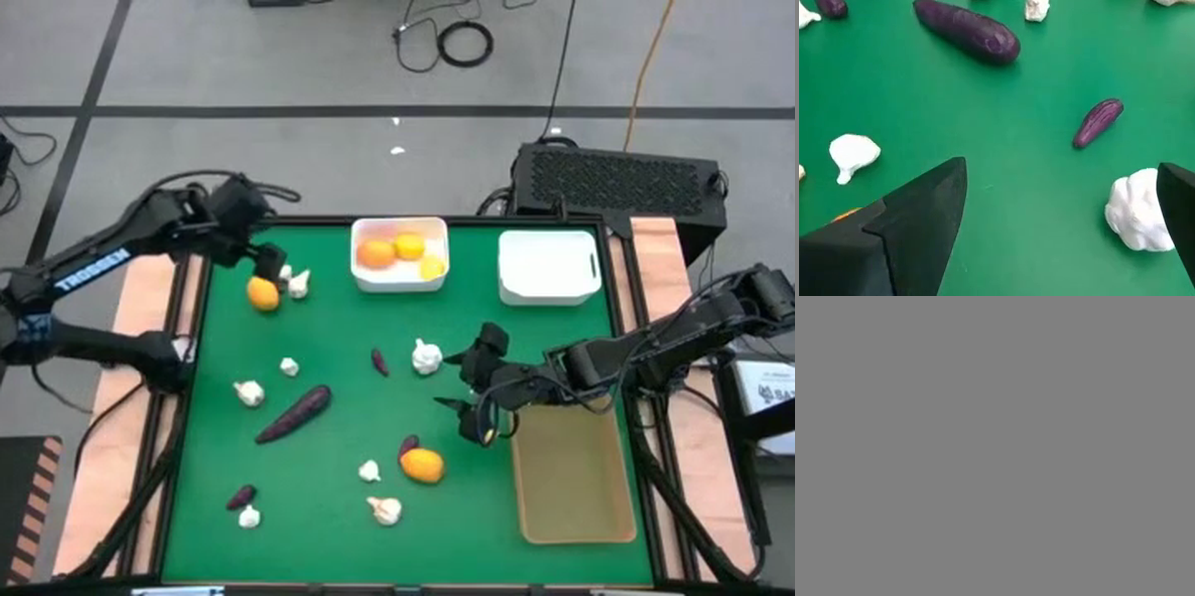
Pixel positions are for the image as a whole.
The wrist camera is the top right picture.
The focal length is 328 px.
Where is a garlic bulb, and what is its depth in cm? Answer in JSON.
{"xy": [1140, 211], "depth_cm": 21.5}
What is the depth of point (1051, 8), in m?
0.415
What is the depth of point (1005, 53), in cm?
33.0
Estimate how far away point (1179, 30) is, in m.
0.394
